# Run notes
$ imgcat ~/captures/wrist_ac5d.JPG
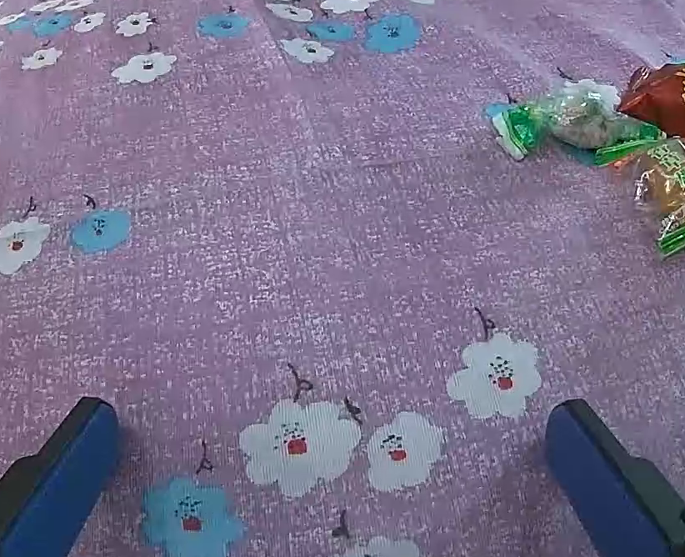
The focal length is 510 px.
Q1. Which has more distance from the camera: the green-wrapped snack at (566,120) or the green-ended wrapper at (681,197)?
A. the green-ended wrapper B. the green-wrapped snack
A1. B. the green-wrapped snack

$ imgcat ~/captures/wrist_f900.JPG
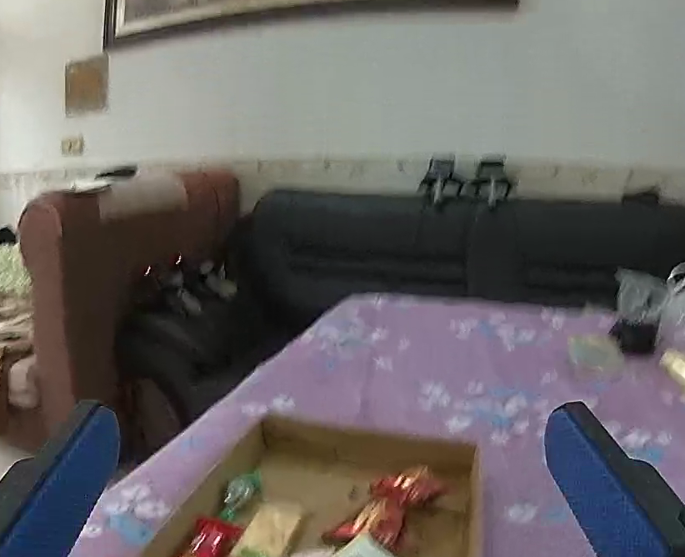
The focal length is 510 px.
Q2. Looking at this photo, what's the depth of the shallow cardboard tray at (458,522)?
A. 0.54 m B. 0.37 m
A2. B. 0.37 m

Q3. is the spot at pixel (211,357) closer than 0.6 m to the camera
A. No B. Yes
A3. A. No

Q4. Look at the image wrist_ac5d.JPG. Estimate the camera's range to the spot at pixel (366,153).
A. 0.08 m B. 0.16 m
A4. B. 0.16 m

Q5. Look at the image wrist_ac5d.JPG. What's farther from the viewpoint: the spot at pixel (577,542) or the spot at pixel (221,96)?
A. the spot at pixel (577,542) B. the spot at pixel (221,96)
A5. B. the spot at pixel (221,96)

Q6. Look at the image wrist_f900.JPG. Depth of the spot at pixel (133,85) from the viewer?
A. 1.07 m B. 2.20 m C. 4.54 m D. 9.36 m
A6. B. 2.20 m

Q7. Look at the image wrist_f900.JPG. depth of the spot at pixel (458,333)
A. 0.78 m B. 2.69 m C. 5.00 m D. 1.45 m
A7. A. 0.78 m

